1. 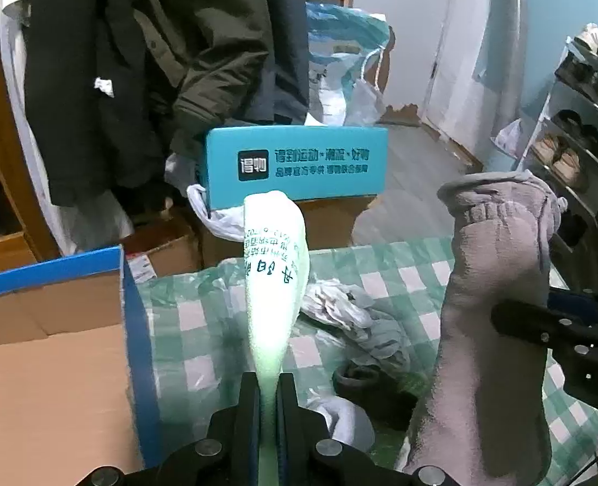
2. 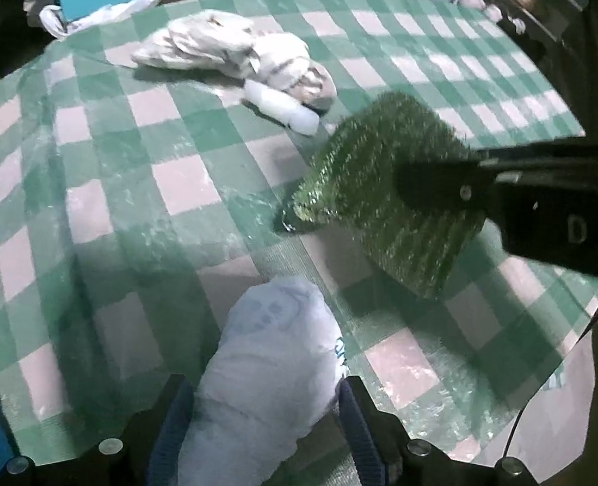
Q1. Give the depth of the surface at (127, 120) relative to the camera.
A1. 7.0 inches

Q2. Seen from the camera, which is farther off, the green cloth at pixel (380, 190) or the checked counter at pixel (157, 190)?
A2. The checked counter

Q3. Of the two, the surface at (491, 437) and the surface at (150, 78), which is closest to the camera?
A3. The surface at (491, 437)

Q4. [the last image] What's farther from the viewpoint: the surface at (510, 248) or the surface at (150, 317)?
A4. The surface at (150, 317)

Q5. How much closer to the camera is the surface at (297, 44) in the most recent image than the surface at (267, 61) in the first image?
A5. 12.5 inches

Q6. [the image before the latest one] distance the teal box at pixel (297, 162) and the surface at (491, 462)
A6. 20.1 inches

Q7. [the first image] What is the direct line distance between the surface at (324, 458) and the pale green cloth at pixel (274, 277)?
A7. 2.9 inches

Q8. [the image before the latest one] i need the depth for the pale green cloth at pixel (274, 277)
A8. 5.0 inches

